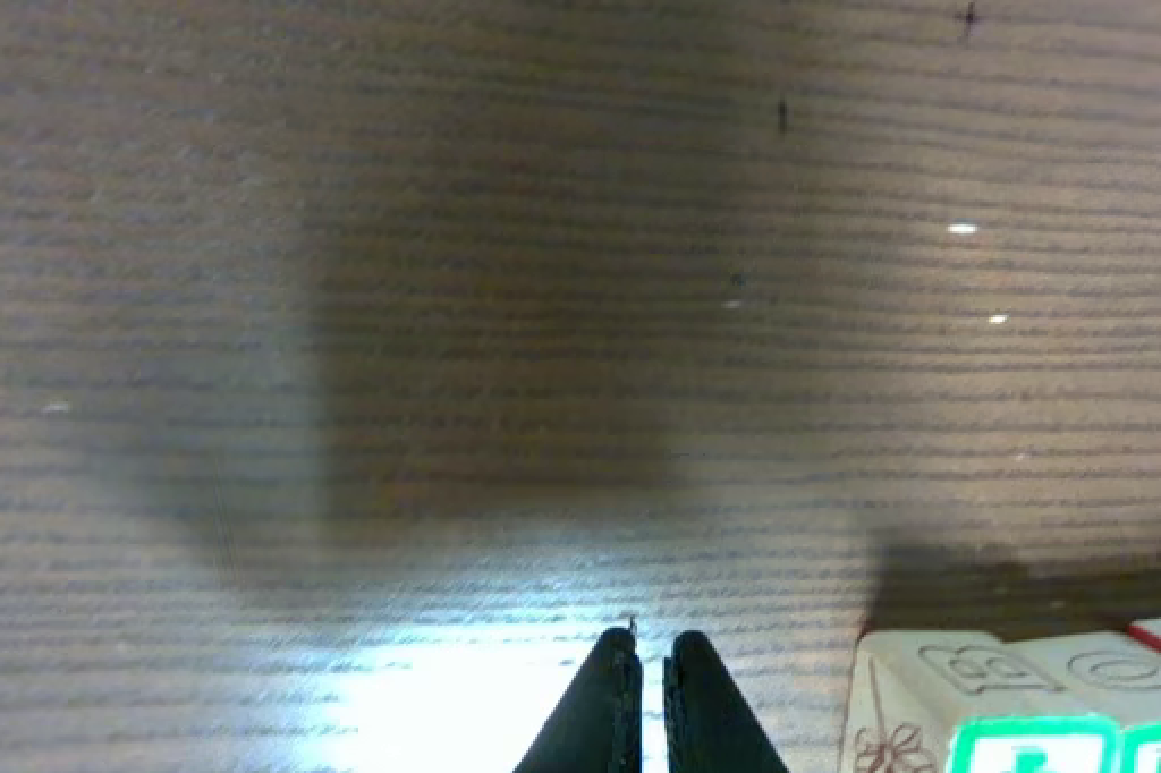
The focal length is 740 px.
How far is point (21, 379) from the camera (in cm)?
10.3
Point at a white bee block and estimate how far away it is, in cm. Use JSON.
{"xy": [973, 737], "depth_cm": 10.8}
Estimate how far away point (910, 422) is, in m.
0.132
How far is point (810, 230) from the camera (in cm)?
12.4
